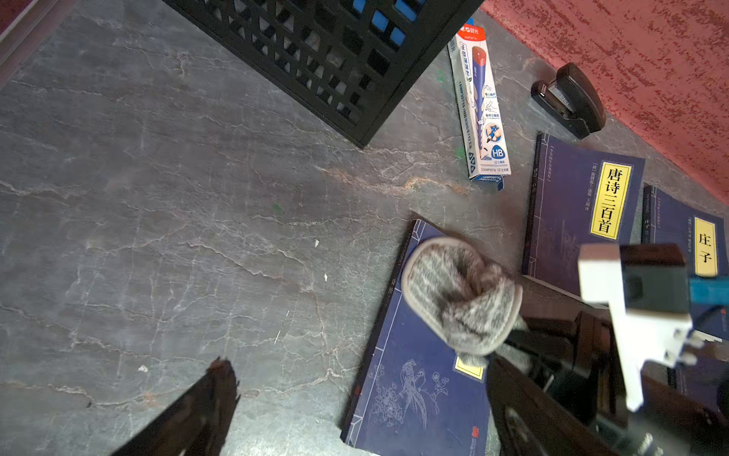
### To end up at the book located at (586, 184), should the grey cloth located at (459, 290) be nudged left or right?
right

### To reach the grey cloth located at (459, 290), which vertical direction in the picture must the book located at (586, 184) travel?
down

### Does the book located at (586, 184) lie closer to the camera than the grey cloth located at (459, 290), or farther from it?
farther

